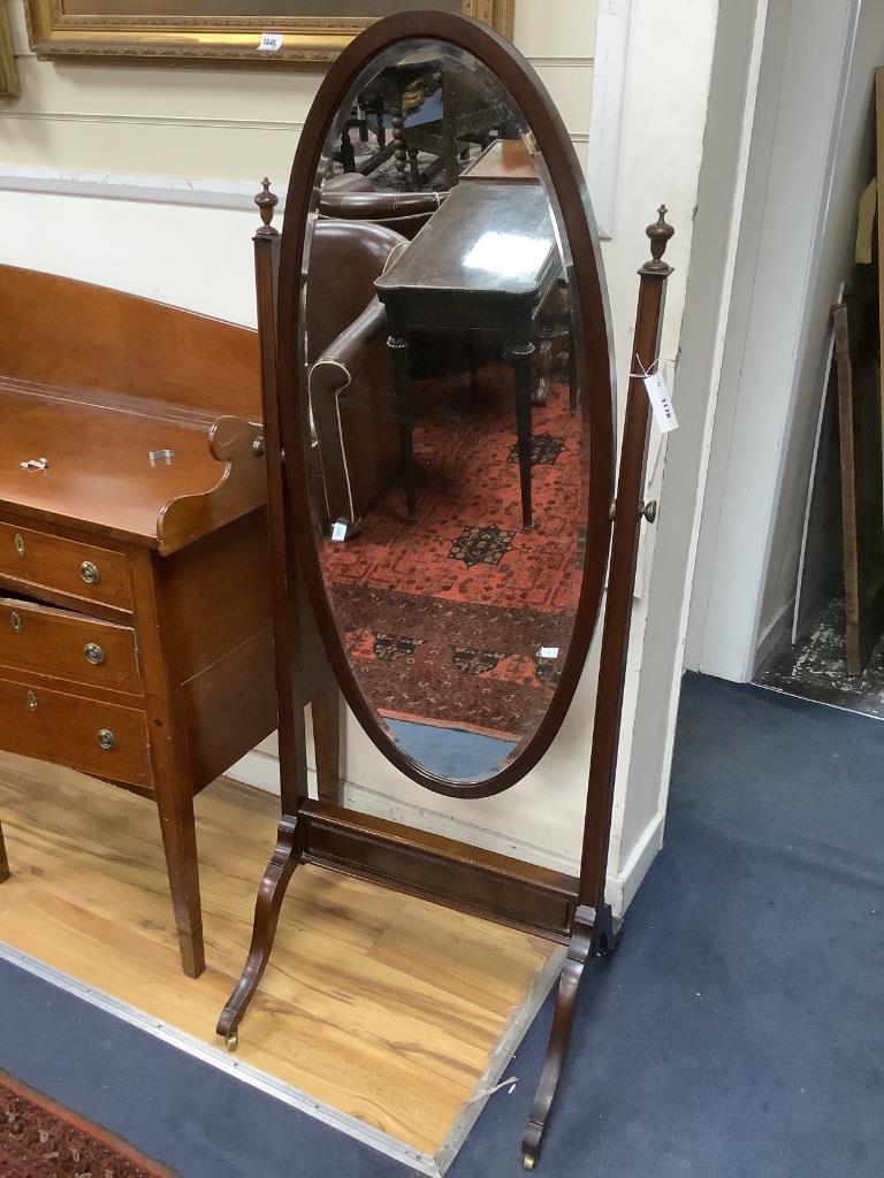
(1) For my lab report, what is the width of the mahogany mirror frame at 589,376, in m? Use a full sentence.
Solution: For the mahogany mirror frame at 589,376, the width is 0.5 m.
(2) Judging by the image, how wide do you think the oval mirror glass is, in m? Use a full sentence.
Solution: The real width of the oval mirror glass is roughly 0.4 m.
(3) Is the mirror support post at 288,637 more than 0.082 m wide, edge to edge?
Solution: no
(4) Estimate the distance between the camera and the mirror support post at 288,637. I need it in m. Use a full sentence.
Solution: The estimated depth of the mirror support post at 288,637 from the camera is 2.5 m.
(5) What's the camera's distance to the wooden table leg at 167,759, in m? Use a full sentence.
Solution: From the viewpoint of this photo, the wooden table leg at 167,759 is 2.5 m away.
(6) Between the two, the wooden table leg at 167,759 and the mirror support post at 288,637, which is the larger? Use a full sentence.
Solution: Out of the wooden table leg at 167,759 and the mirror support post at 288,637, the one that is bigger in person is the mirror support post.
